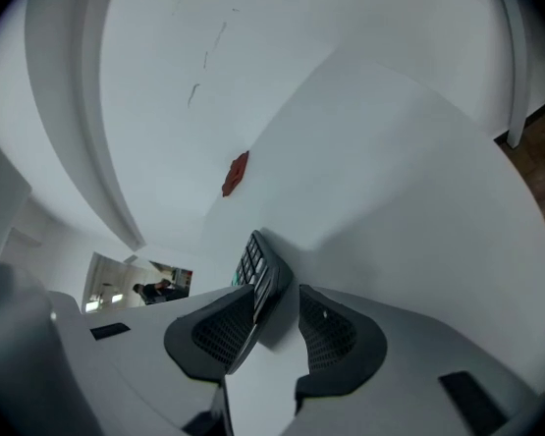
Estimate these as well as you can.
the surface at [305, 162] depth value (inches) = 7
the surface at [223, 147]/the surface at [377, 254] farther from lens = surface at [223, 147]
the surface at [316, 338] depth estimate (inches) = 3
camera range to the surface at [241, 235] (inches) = 12
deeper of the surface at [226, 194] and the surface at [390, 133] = surface at [226, 194]
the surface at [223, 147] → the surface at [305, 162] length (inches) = 15
